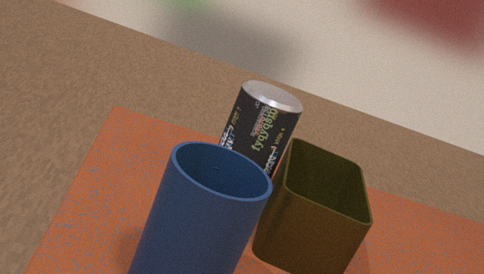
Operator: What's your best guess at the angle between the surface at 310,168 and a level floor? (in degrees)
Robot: 90
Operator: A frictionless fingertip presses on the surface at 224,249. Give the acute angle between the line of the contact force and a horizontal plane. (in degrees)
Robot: 0
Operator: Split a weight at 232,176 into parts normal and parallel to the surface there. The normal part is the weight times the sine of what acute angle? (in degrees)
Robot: 0
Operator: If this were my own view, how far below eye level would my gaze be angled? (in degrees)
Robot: 21
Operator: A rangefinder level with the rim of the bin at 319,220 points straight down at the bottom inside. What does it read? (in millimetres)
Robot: 71
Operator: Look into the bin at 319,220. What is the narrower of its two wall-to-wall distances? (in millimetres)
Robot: 80
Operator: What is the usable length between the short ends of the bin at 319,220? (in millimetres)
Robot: 137
